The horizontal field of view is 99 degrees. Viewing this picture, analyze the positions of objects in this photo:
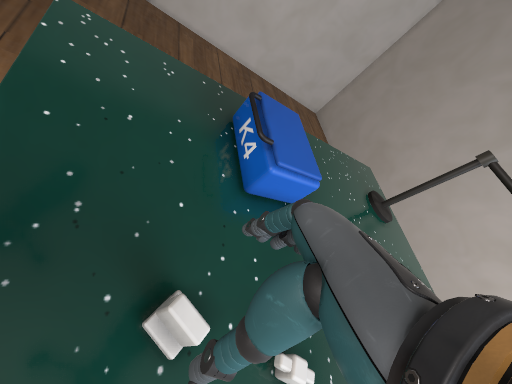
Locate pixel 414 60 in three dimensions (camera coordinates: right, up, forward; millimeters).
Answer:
(1788, 1484, 2476)

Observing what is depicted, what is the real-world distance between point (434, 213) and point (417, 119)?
39.82 inches

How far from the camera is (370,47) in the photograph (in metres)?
2.70

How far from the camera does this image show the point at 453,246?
192.6 centimetres

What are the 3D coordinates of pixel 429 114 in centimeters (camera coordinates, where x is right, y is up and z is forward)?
(178.7, 79.8, 226.1)

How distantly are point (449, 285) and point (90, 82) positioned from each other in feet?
8.75

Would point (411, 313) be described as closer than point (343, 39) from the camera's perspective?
Yes

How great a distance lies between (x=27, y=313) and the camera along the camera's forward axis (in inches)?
7.54

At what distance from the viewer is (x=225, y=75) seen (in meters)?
2.23

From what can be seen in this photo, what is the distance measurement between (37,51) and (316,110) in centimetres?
353.4

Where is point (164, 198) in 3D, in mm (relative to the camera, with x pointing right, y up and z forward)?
(-135, -10, 325)

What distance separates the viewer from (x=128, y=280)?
0.25m

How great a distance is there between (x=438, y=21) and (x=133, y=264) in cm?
354.4

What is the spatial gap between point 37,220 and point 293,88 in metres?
3.24

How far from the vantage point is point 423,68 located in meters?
2.39

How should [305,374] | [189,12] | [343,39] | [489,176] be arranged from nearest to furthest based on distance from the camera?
1. [305,374]
2. [489,176]
3. [189,12]
4. [343,39]

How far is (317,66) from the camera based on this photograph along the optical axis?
2799 millimetres

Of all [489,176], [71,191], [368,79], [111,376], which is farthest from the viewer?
[368,79]

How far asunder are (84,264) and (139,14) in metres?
2.34

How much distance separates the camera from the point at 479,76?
6.595ft

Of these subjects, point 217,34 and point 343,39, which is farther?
point 343,39

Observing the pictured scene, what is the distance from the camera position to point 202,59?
2.09 m

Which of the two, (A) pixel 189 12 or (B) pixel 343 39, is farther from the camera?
(B) pixel 343 39
